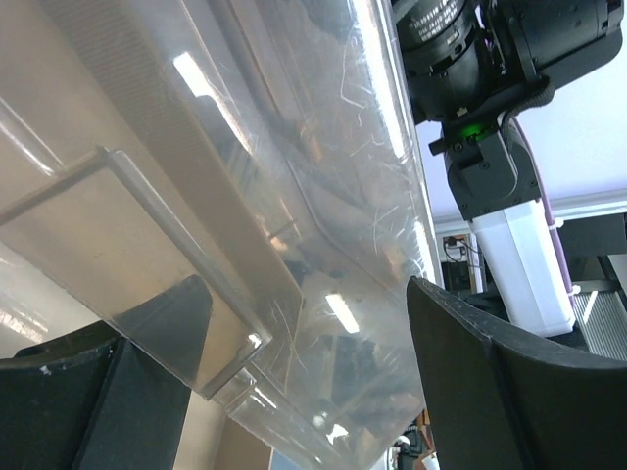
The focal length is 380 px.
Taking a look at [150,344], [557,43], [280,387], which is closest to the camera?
[150,344]

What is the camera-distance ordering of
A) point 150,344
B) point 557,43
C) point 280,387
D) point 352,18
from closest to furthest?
point 150,344 < point 352,18 < point 280,387 < point 557,43

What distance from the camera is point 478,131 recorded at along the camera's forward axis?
25.4cm

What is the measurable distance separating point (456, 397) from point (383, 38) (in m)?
0.104

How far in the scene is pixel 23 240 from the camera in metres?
0.078

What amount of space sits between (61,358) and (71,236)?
1.19 inches

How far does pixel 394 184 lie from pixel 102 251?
0.330ft

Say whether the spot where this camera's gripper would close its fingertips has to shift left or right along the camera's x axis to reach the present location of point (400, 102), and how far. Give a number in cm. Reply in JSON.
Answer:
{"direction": "right", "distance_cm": 3.2}

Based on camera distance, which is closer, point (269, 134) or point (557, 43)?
point (269, 134)

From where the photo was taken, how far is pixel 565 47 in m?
0.223

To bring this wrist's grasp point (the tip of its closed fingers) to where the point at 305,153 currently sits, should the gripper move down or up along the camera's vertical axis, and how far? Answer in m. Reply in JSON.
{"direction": "up", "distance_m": 0.044}

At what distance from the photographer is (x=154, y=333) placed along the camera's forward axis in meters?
0.092

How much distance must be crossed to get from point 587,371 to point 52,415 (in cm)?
7.9

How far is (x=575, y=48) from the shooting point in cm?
22.5

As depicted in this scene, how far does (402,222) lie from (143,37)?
0.361ft

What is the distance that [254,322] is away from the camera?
0.420 feet

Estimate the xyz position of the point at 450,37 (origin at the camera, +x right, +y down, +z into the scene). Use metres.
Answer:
(0.075, -0.110, 0.211)

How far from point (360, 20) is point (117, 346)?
0.348 ft

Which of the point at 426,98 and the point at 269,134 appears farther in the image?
the point at 426,98

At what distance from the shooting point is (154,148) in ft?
0.299

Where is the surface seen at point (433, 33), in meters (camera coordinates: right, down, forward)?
(0.065, -0.110, 0.206)

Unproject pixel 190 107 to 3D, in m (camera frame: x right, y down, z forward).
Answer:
(-0.030, -0.032, 0.094)

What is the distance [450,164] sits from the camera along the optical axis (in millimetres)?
270

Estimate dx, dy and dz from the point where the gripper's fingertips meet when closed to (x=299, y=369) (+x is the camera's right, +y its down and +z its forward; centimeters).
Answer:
(-0.4, 3.6, 0.2)

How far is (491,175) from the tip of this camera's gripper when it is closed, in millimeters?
176

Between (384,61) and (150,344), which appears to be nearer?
(150,344)

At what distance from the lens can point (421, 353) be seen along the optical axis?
12.6 cm
